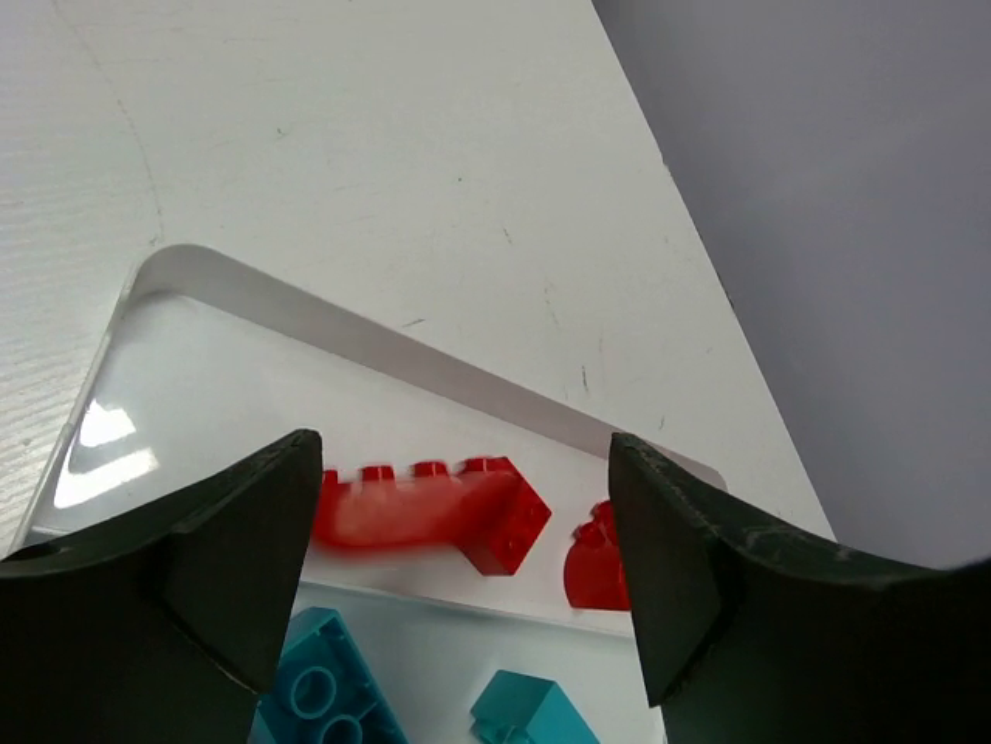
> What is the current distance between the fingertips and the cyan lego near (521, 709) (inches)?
4.4
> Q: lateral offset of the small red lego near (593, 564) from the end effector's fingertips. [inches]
right 2.0
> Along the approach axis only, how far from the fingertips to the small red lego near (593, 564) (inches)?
0.7
